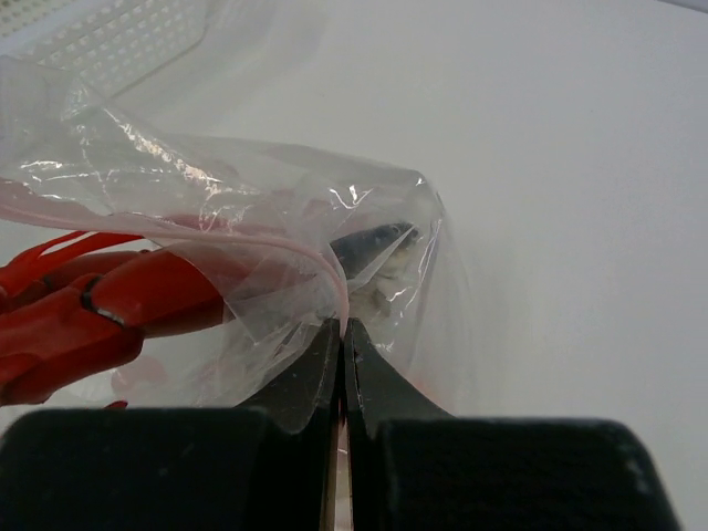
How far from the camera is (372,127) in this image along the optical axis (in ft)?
1.188

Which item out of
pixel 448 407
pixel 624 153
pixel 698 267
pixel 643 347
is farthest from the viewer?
pixel 624 153

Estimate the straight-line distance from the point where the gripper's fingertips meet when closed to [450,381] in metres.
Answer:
0.169

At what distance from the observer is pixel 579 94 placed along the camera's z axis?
1.286ft

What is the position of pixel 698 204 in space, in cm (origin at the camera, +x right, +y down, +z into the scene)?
(28.9, -5.5, 35.9)

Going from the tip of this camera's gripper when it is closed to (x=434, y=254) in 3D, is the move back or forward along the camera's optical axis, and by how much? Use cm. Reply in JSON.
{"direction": "forward", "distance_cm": 17.5}

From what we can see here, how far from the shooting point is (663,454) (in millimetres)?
286

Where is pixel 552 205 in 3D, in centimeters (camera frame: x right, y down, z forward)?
(16.0, -5.2, 34.8)

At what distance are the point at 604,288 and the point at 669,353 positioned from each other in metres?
0.063

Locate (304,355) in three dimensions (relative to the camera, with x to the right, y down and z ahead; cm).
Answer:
(-1.2, 2.1, 10.8)

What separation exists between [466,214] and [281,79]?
197 millimetres

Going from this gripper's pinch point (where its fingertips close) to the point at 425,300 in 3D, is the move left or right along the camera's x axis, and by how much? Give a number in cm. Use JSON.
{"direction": "right", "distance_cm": 5.5}

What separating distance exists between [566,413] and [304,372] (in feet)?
0.853

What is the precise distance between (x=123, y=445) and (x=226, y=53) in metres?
0.414

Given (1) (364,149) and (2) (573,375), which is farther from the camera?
(1) (364,149)

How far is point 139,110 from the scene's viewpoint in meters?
0.352

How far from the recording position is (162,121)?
1.149 ft

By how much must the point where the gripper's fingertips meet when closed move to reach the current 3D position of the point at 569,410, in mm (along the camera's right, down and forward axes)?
(150, 76, 143)

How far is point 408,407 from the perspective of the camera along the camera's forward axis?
7.8 centimetres

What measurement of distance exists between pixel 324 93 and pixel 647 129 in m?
0.290

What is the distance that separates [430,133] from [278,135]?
0.127 metres

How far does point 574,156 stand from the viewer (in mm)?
367

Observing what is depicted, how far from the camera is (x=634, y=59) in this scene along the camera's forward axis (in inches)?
16.27

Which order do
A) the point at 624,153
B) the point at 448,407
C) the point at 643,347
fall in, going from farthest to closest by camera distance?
the point at 624,153 → the point at 643,347 → the point at 448,407

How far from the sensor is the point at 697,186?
36.6cm

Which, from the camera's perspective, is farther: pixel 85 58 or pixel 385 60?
pixel 385 60
